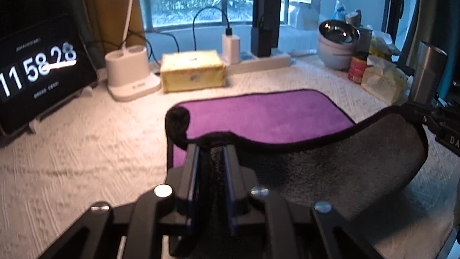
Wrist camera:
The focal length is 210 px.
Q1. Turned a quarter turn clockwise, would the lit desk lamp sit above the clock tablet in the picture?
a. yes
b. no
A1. b.

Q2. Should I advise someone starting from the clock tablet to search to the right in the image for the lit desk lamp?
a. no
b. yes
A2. b.

